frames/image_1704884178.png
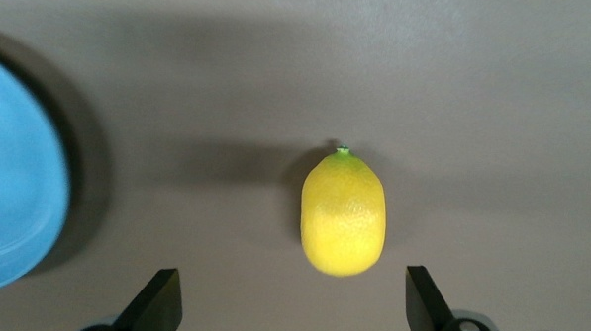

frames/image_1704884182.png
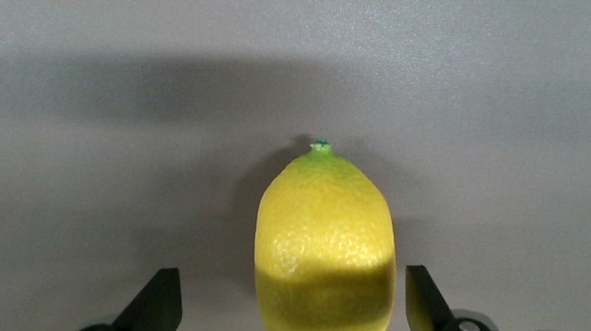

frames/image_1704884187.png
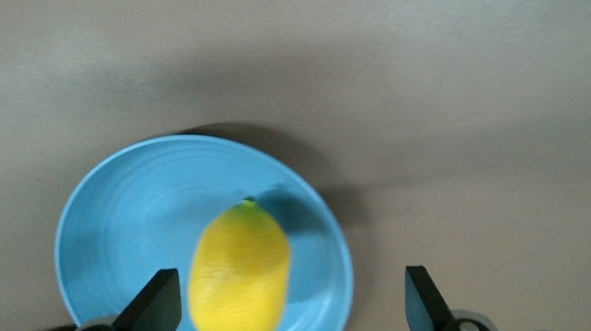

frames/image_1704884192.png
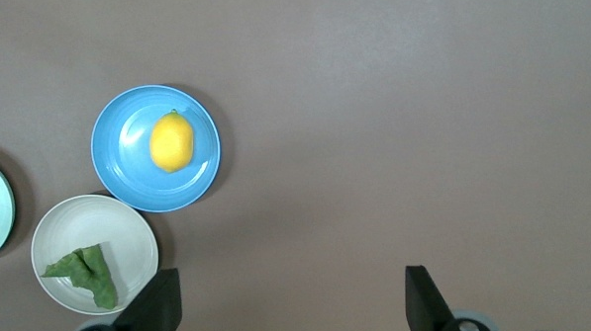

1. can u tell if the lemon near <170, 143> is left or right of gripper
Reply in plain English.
The lemon near <170, 143> lies to the gripper's left.
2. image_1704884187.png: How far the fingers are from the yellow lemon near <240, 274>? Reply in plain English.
From the end effector fingertips to the yellow lemon near <240, 274> it is 6.0 cm.
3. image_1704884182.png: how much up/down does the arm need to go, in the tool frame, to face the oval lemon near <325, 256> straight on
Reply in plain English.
Seen from the wrist camera, the oval lemon near <325, 256> sits off the gripper axis vertically, at 2.0 cm up.
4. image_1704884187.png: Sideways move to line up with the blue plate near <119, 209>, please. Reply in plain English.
The left-right offset of the blue plate near <119, 209> with respect to the end effector is 12.5 cm to the left.
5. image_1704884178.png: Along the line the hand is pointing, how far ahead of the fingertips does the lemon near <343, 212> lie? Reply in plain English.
Counting only the direction the gripper points, the lemon near <343, 212> is ahead of the jaw tips by 7.7 cm.
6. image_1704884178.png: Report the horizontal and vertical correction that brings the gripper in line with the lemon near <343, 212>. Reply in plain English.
In the wrist camera view, aligning the jaws with the lemon near <343, 212> takes a move of 2.7 cm to the right and 0.1 cm up.
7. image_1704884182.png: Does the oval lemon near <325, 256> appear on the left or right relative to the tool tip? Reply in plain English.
The side of the gripper that the oval lemon near <325, 256> is on is the right.
